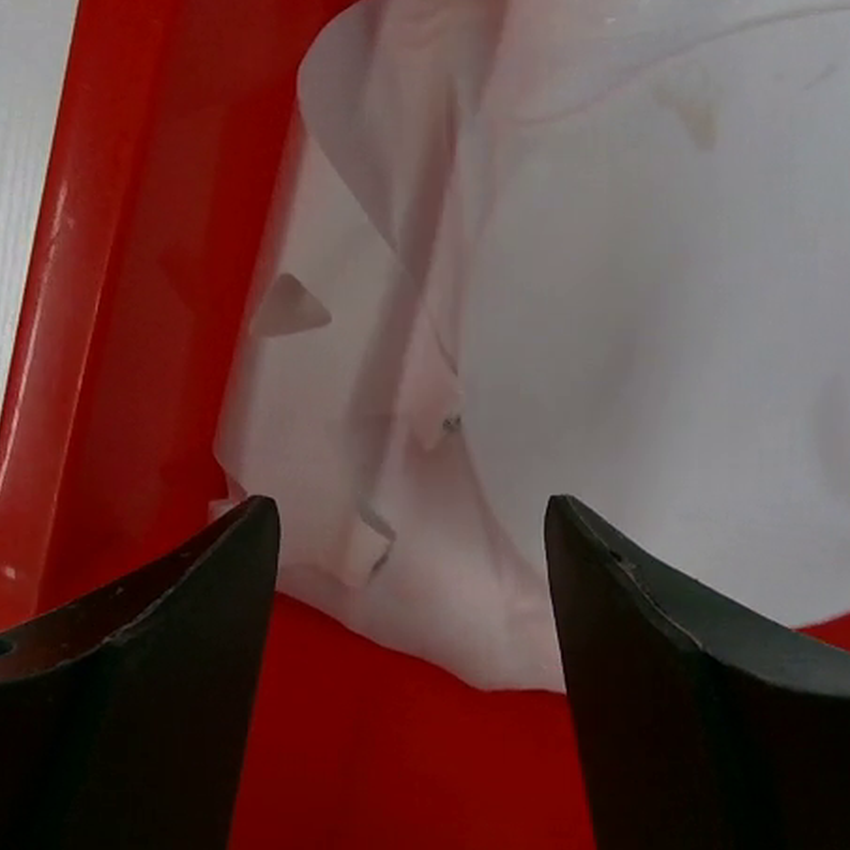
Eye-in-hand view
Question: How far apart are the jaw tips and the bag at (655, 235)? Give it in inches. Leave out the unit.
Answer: 3

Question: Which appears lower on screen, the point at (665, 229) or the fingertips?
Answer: the fingertips

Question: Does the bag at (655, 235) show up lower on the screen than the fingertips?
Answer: no

